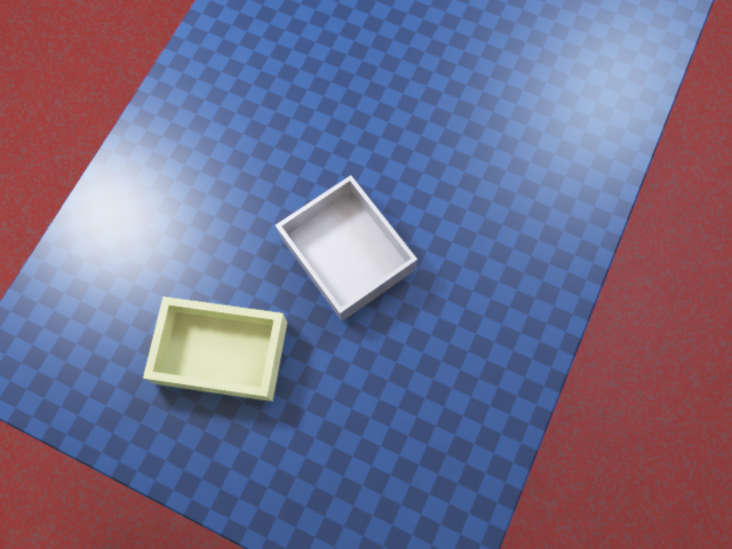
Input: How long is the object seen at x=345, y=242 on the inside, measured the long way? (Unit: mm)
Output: 98 mm.
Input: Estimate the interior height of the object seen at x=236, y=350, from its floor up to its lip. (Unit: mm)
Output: 26 mm.
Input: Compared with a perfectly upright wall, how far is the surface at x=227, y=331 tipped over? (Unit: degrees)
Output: 90 degrees.
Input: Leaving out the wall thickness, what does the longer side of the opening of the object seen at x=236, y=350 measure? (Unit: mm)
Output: 98 mm.
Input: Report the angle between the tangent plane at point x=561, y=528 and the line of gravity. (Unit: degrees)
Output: 90 degrees.
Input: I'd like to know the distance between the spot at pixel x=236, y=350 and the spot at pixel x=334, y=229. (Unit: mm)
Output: 150 mm.
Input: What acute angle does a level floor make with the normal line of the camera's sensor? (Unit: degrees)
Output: 72 degrees.
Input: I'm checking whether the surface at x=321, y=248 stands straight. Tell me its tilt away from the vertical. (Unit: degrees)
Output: 90 degrees.
